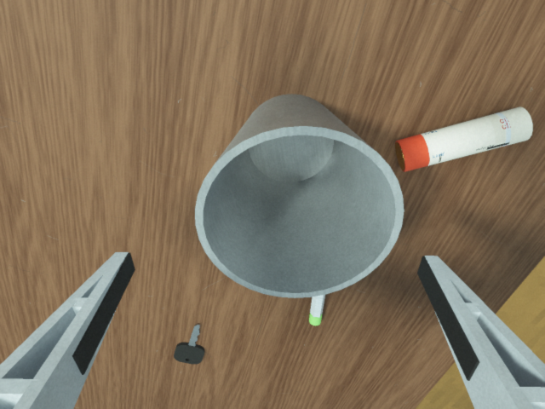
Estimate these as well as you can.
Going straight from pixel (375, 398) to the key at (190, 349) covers 19 cm.
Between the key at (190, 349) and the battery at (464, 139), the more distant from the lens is the key.
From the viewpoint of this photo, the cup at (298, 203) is 20 cm away.
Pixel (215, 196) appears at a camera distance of 14 cm.
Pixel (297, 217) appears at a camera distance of 19 cm.
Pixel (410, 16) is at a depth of 17 cm.
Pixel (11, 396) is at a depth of 8 cm.
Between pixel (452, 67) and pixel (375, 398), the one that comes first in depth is pixel (452, 67).
